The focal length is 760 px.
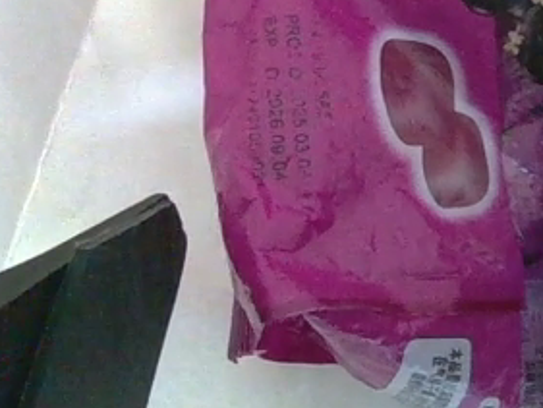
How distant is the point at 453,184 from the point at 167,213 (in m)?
0.05

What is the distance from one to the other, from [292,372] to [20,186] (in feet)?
0.31

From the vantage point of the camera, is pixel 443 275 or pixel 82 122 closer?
pixel 443 275

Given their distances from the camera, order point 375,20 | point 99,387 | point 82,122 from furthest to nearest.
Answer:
point 82,122 → point 375,20 → point 99,387

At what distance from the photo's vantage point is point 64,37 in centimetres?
22.9

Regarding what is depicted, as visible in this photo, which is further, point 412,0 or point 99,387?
point 412,0

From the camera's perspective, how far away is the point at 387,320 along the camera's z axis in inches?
5.09

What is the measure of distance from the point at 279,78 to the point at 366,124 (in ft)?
0.06

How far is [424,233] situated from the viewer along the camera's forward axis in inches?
5.13

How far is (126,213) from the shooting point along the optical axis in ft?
0.45

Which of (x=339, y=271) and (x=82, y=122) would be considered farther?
(x=82, y=122)

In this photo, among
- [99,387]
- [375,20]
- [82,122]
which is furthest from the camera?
[82,122]

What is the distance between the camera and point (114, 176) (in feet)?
0.72

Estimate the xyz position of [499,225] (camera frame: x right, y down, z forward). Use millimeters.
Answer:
(39, 4, 129)

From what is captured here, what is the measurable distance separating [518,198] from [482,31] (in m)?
0.03

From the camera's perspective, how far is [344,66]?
136 mm

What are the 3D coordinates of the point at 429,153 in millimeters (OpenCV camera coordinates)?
(28, -9, 133)

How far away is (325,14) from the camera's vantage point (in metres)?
0.14

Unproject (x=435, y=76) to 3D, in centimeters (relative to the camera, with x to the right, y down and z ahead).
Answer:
(3.0, -2.3, 13.5)

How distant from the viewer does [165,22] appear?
0.716ft

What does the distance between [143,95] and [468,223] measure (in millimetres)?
117

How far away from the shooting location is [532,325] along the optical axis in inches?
5.09

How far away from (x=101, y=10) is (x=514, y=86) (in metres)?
0.14
